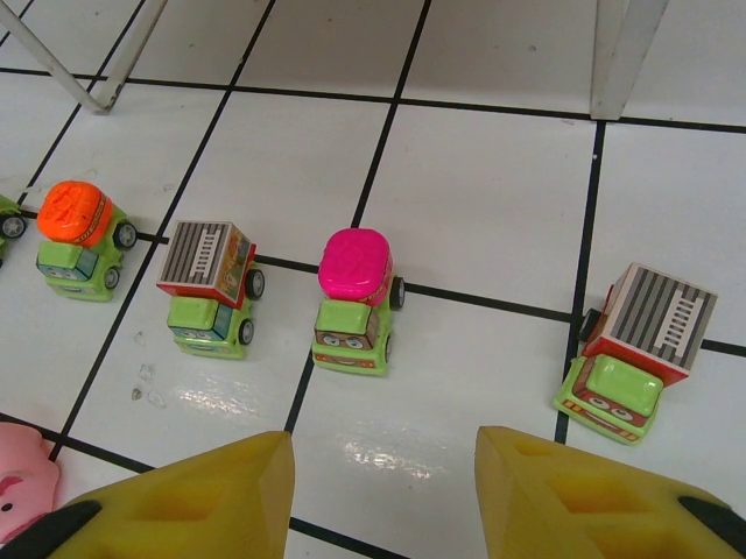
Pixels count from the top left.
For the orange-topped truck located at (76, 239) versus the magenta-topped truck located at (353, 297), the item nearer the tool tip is the magenta-topped truck.
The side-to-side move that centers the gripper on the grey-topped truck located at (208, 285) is 2.5in to the left.
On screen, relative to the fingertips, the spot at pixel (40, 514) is lower.
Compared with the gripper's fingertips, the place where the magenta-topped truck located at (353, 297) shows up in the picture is higher.
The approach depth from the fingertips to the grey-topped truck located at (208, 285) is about 3.4in.
